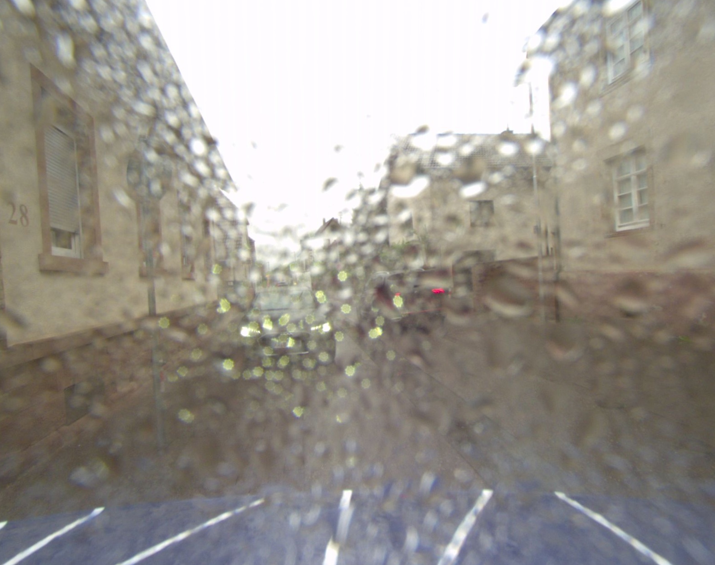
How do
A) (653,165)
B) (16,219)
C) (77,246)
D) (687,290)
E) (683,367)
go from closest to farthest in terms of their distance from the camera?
(16,219) → (77,246) → (683,367) → (687,290) → (653,165)

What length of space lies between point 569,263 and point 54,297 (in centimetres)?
1000

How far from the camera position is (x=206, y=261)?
13.3 meters

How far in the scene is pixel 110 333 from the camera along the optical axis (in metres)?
5.57

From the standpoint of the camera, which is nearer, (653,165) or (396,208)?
(653,165)

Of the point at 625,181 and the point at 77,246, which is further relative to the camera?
the point at 625,181

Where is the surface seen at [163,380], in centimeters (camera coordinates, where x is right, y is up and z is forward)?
(-347, -175, 732)

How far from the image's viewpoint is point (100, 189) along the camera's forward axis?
5.58 m

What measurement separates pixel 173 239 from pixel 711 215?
9835mm

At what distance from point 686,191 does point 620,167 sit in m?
1.80

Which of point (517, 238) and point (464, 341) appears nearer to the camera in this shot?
point (464, 341)

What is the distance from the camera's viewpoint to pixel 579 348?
26.3 ft

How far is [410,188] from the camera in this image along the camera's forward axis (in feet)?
77.9

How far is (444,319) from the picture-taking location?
995 centimetres

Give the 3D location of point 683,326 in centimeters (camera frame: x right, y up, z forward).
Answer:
(541, -73, 702)

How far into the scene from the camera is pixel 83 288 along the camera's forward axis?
4.91m

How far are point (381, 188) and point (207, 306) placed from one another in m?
17.8

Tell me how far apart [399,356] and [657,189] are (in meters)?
5.70

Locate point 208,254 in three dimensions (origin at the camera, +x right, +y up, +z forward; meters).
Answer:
(-4.84, 0.90, 13.32)

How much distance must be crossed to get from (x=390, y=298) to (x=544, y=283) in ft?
13.4

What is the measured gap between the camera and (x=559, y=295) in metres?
10.2

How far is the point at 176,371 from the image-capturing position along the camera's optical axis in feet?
26.4

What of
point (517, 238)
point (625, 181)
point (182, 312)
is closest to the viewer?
point (625, 181)
